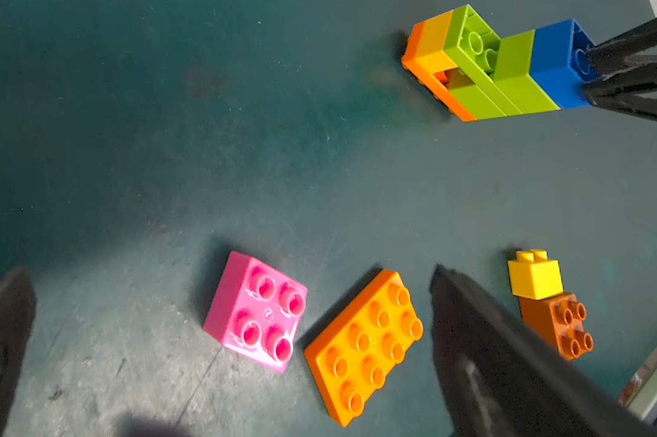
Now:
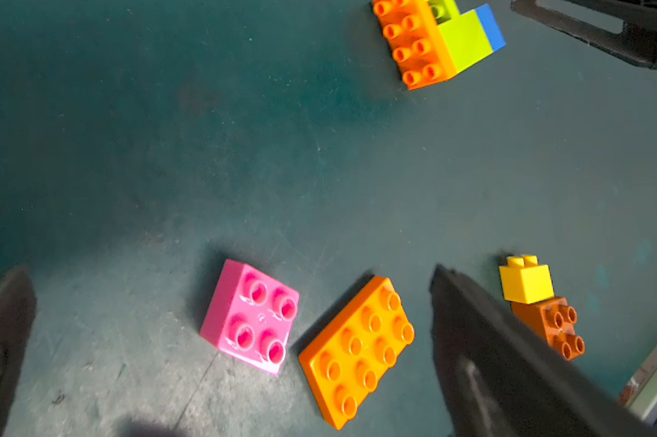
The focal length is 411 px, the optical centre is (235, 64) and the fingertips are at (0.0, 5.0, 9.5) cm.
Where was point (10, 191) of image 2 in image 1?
[6, 177]
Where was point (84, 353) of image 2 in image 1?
[82, 347]
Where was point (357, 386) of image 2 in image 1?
[364, 383]
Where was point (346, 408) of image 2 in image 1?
[352, 404]
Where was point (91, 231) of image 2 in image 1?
[92, 221]
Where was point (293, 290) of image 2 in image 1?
[300, 285]
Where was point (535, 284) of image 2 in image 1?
[544, 280]
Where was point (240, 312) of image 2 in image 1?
[246, 307]
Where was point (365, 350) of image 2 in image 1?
[373, 346]
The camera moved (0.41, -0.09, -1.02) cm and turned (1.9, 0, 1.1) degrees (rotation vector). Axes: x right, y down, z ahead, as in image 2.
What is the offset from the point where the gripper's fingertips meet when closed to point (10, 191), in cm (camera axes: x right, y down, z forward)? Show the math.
Match in image 1: (6, 177)
Lens distortion: small
Corrected for the turn = (6, 177) rotated by (-1.9, 0, -1.1) degrees = (6, 196)
Disparity in y = 196 − 191 = 5 px, too small to triangulate
Depth ≈ 15.7 cm
Right of the camera ≈ -8.6 cm
Down from the camera ≈ 4.6 cm
From the fingertips = (right, down, depth) − fingertips = (-8.6, 4.6, 15.7) − (0.0, 5.0, 9.5) = (-8.6, -0.4, 6.2) cm
Between the fingers? no
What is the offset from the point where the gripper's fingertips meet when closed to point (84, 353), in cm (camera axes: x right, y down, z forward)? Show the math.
Match in image 1: (82, 347)
Lens distortion: small
Corrected for the turn = (82, 347) rotated by (-1.9, 0, -1.1) degrees = (84, 371)
Disparity in y = 371 − 353 = 18 px
Pixels from centre = 371 − 64 = 307 px
Depth = (focal length × move down − pixels from centre × move ahead) / disparity = (411 × (-0.09) − 307 × (-1.02)) / 18 = (-36.99 − (-313.14)) / 18 = 276.15 / 18 = 15.3 cm
Right of the camera ≈ -5.7 cm
Down from the camera ≈ 10.1 cm
From the fingertips = (right, down, depth) − fingertips = (-5.7, 10.1, 15.3) − (0.0, 5.0, 9.5) = (-5.7, 5.1, 5.8) cm
Between the fingers? no
